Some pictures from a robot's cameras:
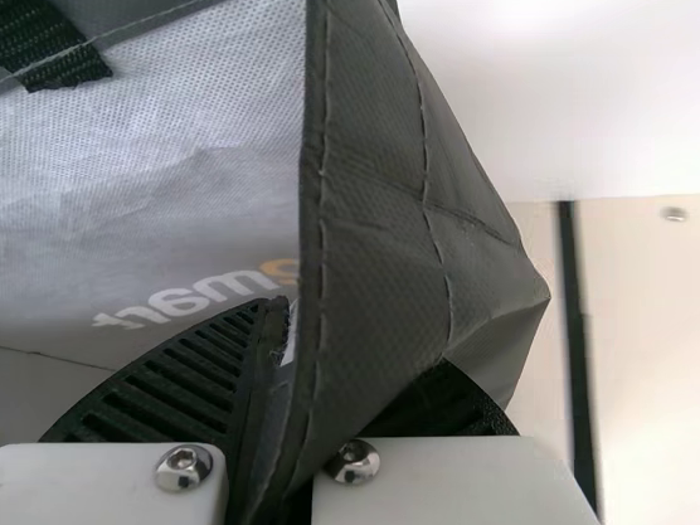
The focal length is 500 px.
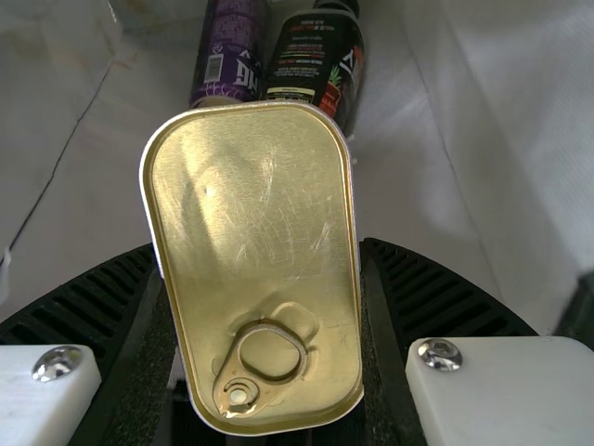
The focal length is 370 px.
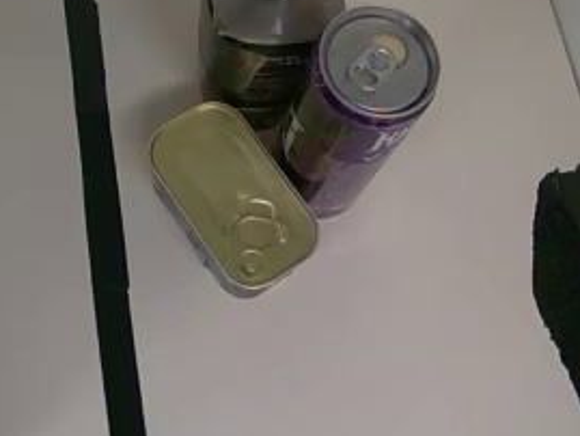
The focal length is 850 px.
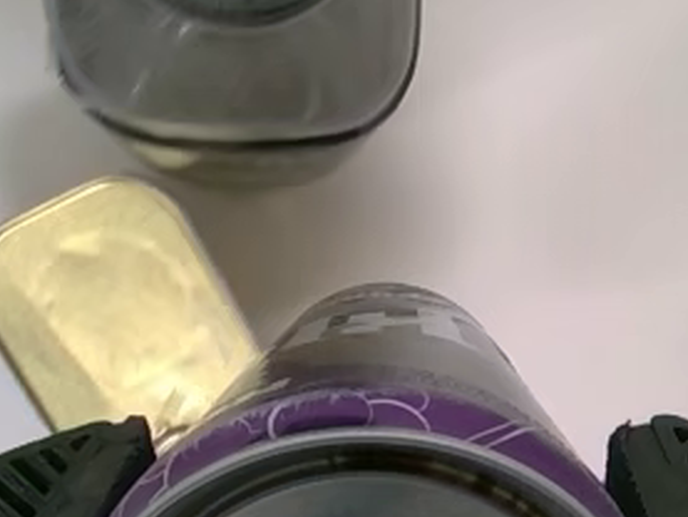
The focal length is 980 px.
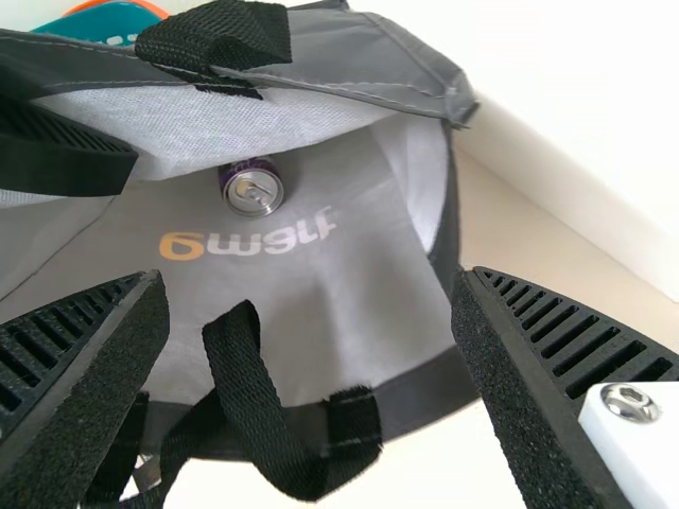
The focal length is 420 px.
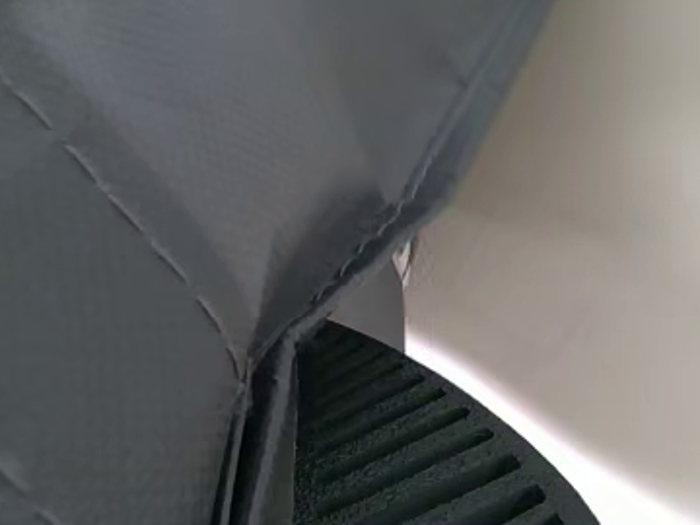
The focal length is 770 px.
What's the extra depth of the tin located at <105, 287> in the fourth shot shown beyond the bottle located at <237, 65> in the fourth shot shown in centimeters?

8.0 centimeters

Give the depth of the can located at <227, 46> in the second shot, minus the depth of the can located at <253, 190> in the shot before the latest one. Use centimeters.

-10.7 centimeters

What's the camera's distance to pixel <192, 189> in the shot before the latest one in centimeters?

40.8 centimeters

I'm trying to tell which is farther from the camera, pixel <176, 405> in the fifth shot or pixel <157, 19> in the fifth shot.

pixel <157, 19> in the fifth shot

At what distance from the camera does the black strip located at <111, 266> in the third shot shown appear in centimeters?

47.2 centimeters

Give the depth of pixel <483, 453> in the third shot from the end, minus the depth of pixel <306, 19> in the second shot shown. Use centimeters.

-19.3 centimeters

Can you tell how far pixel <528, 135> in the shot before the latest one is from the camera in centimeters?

36.3 centimeters

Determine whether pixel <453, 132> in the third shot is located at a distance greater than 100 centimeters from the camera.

no

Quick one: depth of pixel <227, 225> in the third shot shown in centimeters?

44.0 centimeters

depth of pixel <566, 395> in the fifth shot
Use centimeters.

6.8 centimeters

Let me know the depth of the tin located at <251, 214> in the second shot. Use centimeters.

10.0 centimeters

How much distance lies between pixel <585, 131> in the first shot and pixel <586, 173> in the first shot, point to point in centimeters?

5.6 centimeters

